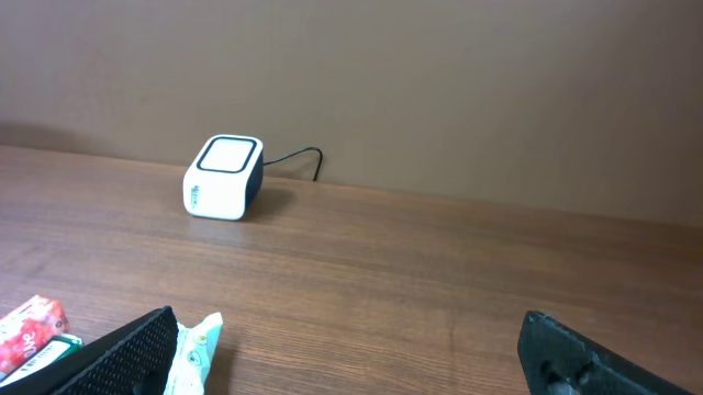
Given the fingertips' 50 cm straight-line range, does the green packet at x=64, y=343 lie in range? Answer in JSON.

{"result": true}

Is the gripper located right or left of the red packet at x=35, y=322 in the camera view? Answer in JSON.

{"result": "right"}

